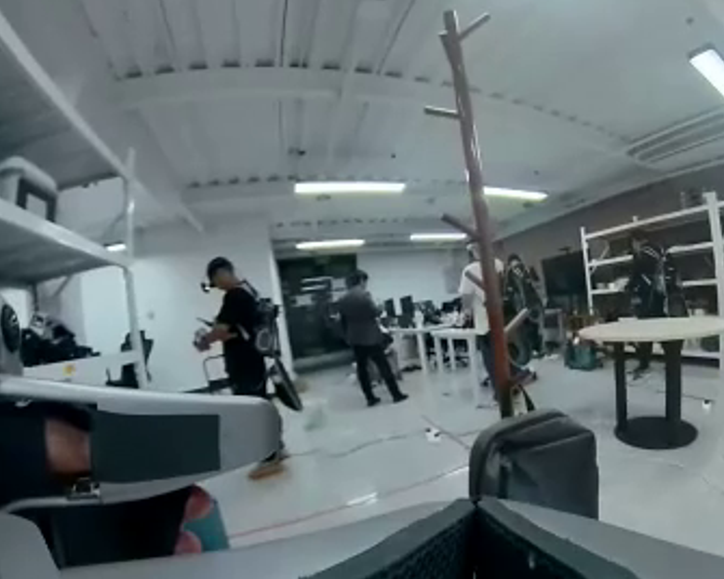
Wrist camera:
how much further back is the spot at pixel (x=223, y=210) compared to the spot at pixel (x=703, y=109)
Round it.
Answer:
Behind the spot at pixel (x=703, y=109), at a greater camera distance, sits the spot at pixel (x=223, y=210), by 288 centimeters.
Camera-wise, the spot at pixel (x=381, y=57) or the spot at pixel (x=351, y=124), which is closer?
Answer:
Of the spot at pixel (x=381, y=57) and the spot at pixel (x=351, y=124), the camera is closer to the spot at pixel (x=381, y=57).
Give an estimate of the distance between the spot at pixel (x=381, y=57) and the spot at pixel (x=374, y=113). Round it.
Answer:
The vector from the spot at pixel (x=381, y=57) to the spot at pixel (x=374, y=113) has a length of 70 centimeters.
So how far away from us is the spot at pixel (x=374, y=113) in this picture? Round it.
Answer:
As far as I can tell, the spot at pixel (x=374, y=113) is 291 centimeters from the camera.
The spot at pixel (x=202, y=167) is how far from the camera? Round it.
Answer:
The spot at pixel (x=202, y=167) sits 359 centimeters from the camera.
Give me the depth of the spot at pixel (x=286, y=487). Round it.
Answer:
Looking through the camera, the spot at pixel (x=286, y=487) is about 193 centimeters away.
